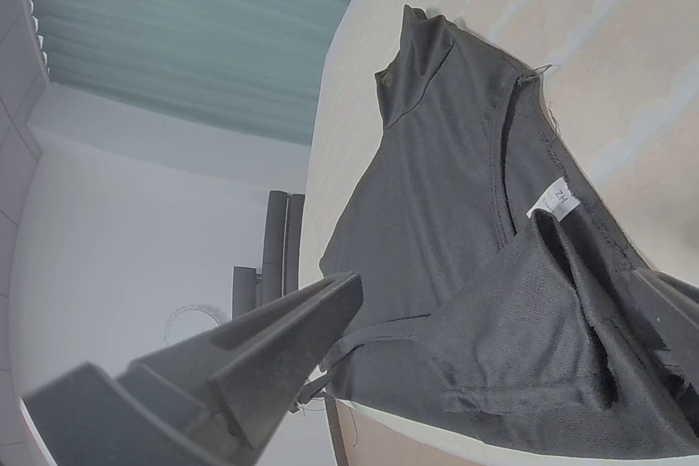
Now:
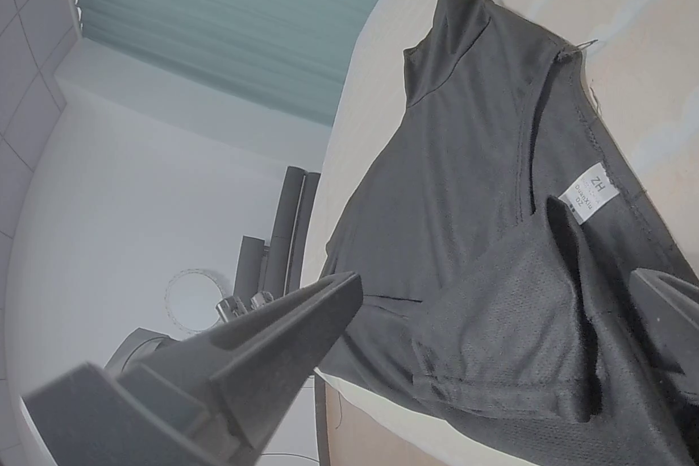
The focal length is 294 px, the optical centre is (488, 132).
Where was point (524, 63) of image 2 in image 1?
[488, 89]
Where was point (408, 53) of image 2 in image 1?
[379, 76]
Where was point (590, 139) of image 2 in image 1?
[552, 156]
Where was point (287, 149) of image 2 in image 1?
[268, 174]
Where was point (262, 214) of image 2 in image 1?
[251, 242]
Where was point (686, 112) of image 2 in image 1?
[632, 129]
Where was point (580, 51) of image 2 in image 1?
[537, 75]
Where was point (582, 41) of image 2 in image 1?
[539, 65]
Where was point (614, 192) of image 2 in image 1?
[576, 203]
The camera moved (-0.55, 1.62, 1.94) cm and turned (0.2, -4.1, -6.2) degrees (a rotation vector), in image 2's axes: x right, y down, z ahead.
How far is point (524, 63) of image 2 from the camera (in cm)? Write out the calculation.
Match in image 1: (488, 89)
Lens distortion: small
With the camera's turn undone = (488, 89) rotated by (-0.2, 4.1, 6.2) degrees = (514, 91)
Parallax in y = 91 - 63 = 28 px
Pixels from centre = 91 - 132 = -41 px
Depth = (focal length · move down - pixels from centre · move ahead) / parallax = (294 · 1.62 - (-41) · 1.94) / 28 = (476.28 - (-79.54)) / 28 = 555.82 / 28 = 19.9 cm
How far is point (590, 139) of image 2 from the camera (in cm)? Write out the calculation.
Match in image 1: (552, 156)
Lens distortion: small
With the camera's turn undone = (552, 156) rotated by (-0.2, 4.1, 6.2) degrees = (571, 166)
Parallax in y = 166 - 139 = 27 px
Pixels from centre = 166 - 132 = 34 px
Depth = (focal length · move down - pixels from centre · move ahead) / parallax = (294 · 1.62 - 34 · 1.94) / 27 = (476.28 - 65.96) / 27 = 410.32 / 27 = 15.2 cm
